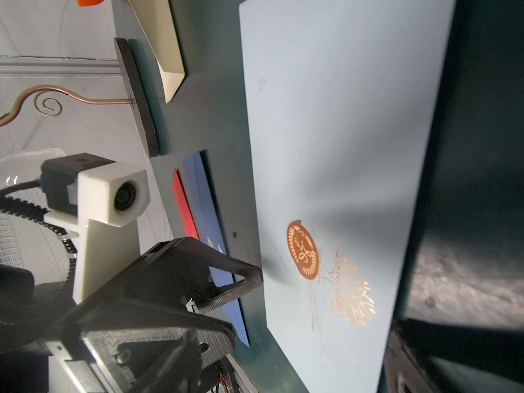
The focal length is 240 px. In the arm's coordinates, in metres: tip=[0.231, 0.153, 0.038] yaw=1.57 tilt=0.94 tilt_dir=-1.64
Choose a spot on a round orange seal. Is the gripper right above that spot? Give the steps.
Round orange seal: at (299, 240)
Going straight down, the gripper lands at: (346, 306)
Offset right in the image ≈ -0.036 m
Offset up in the image ≈ 0.017 m
Image right, in the arm's axes = (cos(yaw), sin(yaw)) = (cos(1.57), sin(1.57)) = (0.001, 1.000)
Image up, in the arm's axes = (-sin(yaw), cos(yaw)) = (-1.000, 0.001)
Move = offset right × image right + offset up × image up = -0.036 × (0.001, 1.000) + 0.017 × (-1.000, 0.001) = (-0.017, -0.036) m
Goal = tip + move = (0.231, 0.153) + (-0.017, -0.036) = (0.214, 0.117) m
Distance to move = √((-0.017)² + (-0.036)²) = 0.040 m
Lined up (within 0.02 m)? 0.040 ≥ 0.02, so no
